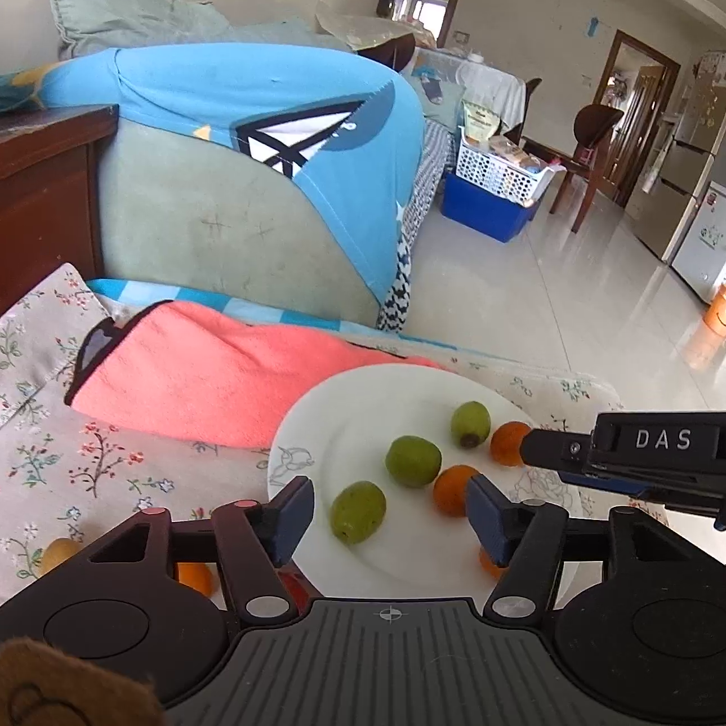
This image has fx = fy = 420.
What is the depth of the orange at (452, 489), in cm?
25.8
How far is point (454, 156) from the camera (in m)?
1.608
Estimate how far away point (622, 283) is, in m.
1.803
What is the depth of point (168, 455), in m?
0.237
